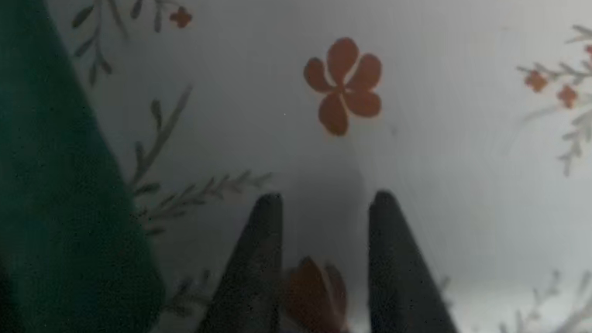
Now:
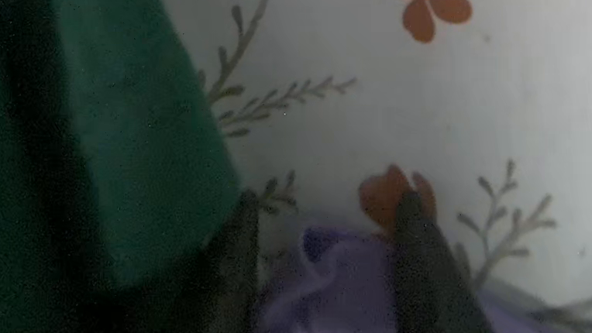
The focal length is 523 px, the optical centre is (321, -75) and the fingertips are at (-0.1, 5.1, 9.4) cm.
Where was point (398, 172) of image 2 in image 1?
[311, 265]
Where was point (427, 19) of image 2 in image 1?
[341, 113]
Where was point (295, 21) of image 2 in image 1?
[215, 116]
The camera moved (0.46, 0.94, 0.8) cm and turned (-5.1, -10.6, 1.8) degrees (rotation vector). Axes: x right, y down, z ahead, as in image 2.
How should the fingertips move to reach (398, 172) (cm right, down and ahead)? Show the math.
In image 1: (311, 265)
Lens distortion: small, but non-square pixels can throw off triangulation
Depth by eye ≈ 9.9 cm
Right of the camera ≈ 1.5 cm
Down from the camera ≈ 4.4 cm
Offset = (right, down, depth) − fingertips = (1.5, 4.4, 9.9) − (-0.1, 5.1, 9.4) = (1.6, -0.7, 0.5) cm
If I closed now, would that point be between the fingertips? maybe
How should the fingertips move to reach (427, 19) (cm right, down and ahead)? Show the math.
In image 1: (341, 113)
Lens distortion: small, but non-square pixels can throw off triangulation
Depth by eye ≈ 9.9 cm
Right of the camera = (x − centre x) × depth / focal length = (427 − 321) × 9.9 / 523 = 2.0 cm
Down from the camera = (y − centre y) × depth / focal length = (19 − (-75)) × 9.9 / 523 = 1.8 cm
Offset = (right, down, depth) − fingertips = (2.0, 1.8, 9.9) − (-0.1, 5.1, 9.4) = (2.1, -3.3, 0.5) cm
If I closed now, would that point be between the fingertips? no
